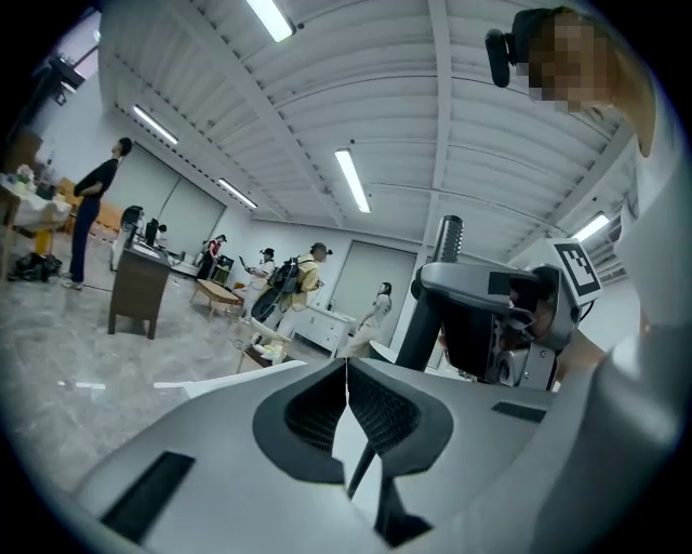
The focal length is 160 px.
Operator: Tell which is farther away: point (294, 332) or point (220, 353).
Robot: Point (294, 332), by depth.
Operator: What's the distance between point (400, 320) and point (238, 232), in m?
Robot: Looks like 5.29 m.
Operator: Would you say point (238, 232) or point (423, 149) is farther from the camera?
Robot: I think point (238, 232).
Operator: Guess how far point (200, 321) is from the lens. I need it in m.
Robot: It's roughly 1.87 m from the lens.
Operator: I want to know how far point (400, 320) is from the camera. I need it in m.
Robot: Around 3.02 m.
Operator: Could you estimate how far point (418, 238) is from the camera, in m?
Robot: Somewhere near 3.17 m.
